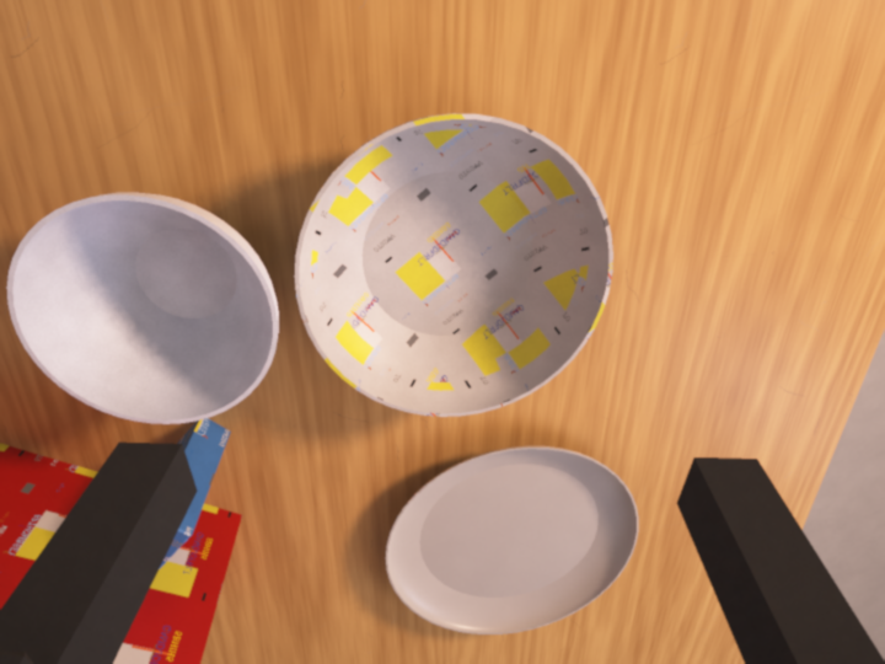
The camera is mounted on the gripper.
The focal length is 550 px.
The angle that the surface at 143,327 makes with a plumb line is 36°.
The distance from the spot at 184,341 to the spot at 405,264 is 12 centimeters.
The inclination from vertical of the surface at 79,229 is 24°.
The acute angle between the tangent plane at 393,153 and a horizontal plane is 43°.
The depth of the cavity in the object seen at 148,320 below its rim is 5 centimeters.
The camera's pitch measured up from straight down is 27°.
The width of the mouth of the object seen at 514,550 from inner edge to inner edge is 17 centimeters.
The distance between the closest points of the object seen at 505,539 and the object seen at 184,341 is 13 centimeters.
